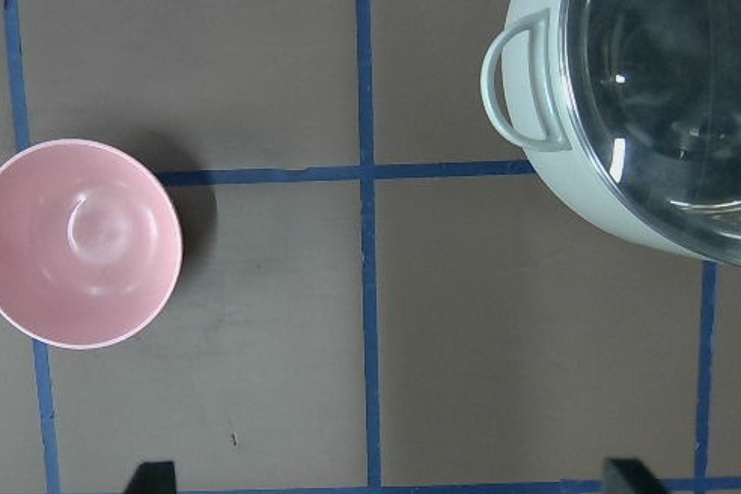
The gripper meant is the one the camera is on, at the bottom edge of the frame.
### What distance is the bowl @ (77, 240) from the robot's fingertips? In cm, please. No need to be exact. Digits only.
38

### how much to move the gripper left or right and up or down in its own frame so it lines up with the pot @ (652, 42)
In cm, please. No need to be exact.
right 17 / up 14

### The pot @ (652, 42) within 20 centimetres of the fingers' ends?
no

